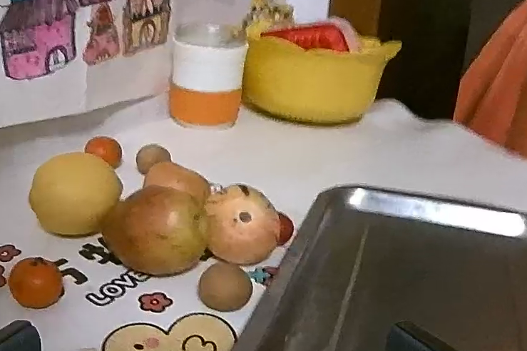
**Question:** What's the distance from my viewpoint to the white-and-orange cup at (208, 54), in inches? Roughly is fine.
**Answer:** 21 in

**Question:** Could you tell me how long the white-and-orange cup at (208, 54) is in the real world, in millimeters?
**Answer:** 116 mm

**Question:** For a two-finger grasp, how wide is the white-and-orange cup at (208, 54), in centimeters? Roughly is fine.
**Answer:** 8 cm

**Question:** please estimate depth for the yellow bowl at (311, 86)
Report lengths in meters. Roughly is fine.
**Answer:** 0.58 m

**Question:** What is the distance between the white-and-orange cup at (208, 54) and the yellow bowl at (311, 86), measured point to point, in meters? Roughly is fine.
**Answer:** 0.12 m

